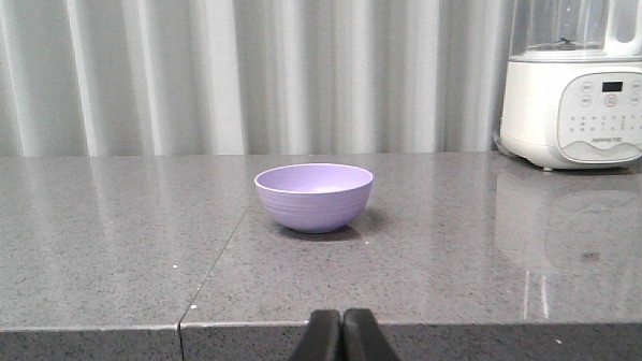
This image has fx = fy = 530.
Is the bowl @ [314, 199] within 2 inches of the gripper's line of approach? nope
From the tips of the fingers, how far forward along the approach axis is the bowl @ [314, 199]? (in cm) 40.9 centimeters
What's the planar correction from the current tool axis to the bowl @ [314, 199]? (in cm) left 2.4 centimeters; down 10.7 centimeters
